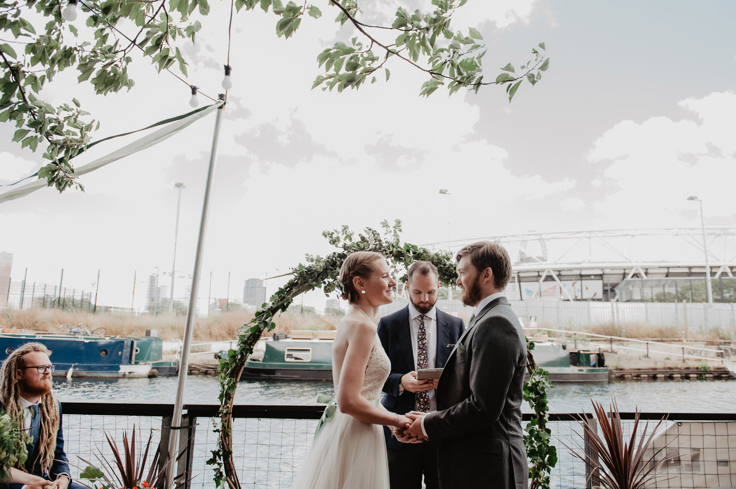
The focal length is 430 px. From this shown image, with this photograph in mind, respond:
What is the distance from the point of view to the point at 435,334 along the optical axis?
2.54 m

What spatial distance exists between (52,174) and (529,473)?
2634mm

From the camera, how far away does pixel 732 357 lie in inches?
596

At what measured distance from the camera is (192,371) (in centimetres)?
1548

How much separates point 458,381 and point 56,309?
21794 mm

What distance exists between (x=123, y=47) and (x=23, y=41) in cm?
31

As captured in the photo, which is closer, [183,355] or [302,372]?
[183,355]

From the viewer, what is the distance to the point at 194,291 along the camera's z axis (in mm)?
2775

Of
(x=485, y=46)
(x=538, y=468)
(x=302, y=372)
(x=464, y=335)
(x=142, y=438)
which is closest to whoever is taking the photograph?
(x=485, y=46)

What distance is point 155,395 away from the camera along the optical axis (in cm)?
1383

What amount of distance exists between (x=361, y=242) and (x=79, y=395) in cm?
1369

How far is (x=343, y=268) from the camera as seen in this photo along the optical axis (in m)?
1.93

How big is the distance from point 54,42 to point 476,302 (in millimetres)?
1710

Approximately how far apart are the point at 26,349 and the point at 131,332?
17.9m

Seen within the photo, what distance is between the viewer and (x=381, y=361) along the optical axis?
6.00ft

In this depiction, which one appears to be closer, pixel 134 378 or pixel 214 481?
pixel 214 481

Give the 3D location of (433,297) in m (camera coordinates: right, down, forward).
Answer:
(0.39, 0.31, 2.52)

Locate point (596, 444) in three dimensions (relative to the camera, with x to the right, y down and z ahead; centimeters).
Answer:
(126, 110, 238)

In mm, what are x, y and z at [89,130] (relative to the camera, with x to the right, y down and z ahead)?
(-1107, -453, 1716)

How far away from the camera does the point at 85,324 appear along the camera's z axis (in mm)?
17375

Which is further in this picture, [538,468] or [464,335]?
[538,468]

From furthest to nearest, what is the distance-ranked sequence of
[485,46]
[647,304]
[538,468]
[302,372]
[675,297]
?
[675,297] > [647,304] > [302,372] > [538,468] > [485,46]

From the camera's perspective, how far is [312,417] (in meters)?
2.31
